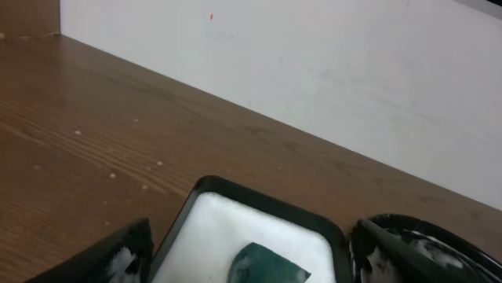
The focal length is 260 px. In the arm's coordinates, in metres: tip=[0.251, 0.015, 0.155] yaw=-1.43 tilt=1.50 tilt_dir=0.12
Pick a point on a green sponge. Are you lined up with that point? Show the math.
Green sponge: pixel (260, 266)
Going straight down, the gripper lands: below the picture
Offset right in the picture ≈ 0.058 m
Offset up in the picture ≈ 0.083 m
Picture right, in the arm's axes = (cos(yaw), sin(yaw)) = (cos(-1.43), sin(-1.43)) = (0.140, -0.990)
Picture up, in the arm's axes = (-sin(yaw), cos(yaw)) = (0.990, 0.140)
Move = offset right · picture right + offset up · picture up = 0.058 · (0.140, -0.990) + 0.083 · (0.990, 0.140) = (0.090, -0.046) m
New position = tip + move = (0.251, 0.015) + (0.090, -0.046) = (0.341, -0.031) m
Length of the move = √(0.090² + (-0.046)²) = 0.101 m
Lined up (within 0.02 m)? 0.101 ≥ 0.02, so no
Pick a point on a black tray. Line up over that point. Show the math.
Black tray: pixel (213, 184)
Going straight down, the gripper lands: below the picture
Offset right in the picture ≈ -0.001 m
Offset up in the picture ≈ 0.182 m
Picture right, in the arm's axes = (cos(yaw), sin(yaw)) = (cos(-1.43), sin(-1.43)) = (0.140, -0.990)
Picture up, in the arm's axes = (-sin(yaw), cos(yaw)) = (0.990, 0.140)
Move = offset right · picture right + offset up · picture up = -0.001 · (0.140, -0.990) + 0.182 · (0.990, 0.140) = (0.180, 0.026) m
New position = tip + move = (0.251, 0.015) + (0.180, 0.026) = (0.431, 0.041) m
Length of the move = √(0.180² + 0.026²) = 0.182 m
Lined up before moving (within 0.02 m)? 0.182 ≥ 0.02, so no
